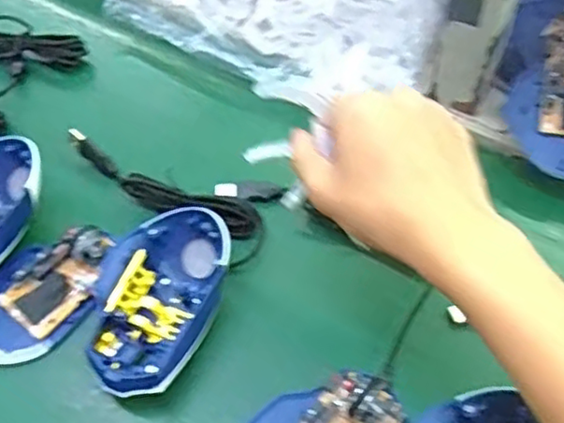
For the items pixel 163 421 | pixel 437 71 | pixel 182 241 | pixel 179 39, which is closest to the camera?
pixel 163 421

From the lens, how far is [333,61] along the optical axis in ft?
1.692

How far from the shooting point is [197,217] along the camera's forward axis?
1.394 feet

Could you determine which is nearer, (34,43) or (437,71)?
(437,71)

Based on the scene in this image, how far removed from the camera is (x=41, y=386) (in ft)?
1.317

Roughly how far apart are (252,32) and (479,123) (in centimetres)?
21.1

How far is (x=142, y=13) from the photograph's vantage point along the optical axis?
0.576 m

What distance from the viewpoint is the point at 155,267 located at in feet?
1.405

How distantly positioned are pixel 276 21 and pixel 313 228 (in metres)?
0.203

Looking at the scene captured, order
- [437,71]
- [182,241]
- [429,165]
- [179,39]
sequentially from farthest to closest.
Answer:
[179,39] > [437,71] > [182,241] > [429,165]

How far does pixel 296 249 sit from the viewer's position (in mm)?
468

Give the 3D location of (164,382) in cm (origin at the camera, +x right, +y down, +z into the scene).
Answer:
(-6.8, 9.8, 37.5)

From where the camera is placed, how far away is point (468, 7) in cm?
43.7

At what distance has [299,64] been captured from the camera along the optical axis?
1.724ft

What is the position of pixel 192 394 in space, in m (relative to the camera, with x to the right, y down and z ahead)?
(-0.056, 0.113, 0.402)

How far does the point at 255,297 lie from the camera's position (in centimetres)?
45.6

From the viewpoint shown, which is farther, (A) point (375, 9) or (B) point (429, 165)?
(A) point (375, 9)

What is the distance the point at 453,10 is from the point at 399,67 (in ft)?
0.212

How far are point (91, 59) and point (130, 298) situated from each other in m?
0.254

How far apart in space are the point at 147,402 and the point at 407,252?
19.0 cm

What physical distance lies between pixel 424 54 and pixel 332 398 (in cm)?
27.4

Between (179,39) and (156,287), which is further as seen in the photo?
(179,39)

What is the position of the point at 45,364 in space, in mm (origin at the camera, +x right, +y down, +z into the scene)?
(-150, 97, 409)
